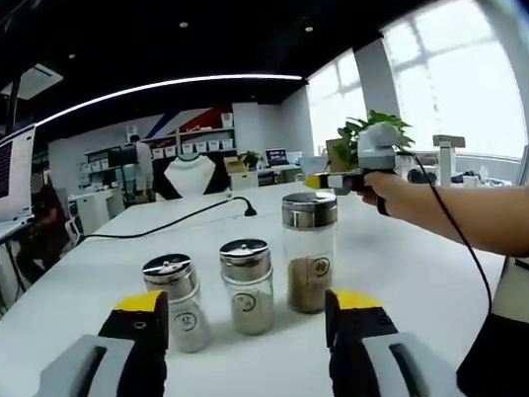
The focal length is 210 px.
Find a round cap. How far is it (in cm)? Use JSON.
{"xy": [306, 210], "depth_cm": 17.7}
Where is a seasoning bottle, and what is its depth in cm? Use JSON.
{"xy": [170, 273], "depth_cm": 14.2}
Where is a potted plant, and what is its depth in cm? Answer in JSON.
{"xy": [341, 149], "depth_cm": 89.2}
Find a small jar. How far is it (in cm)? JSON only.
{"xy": [245, 258], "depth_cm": 16.2}
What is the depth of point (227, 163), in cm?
314.4
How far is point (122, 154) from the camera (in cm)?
322.2
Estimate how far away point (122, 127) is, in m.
4.56
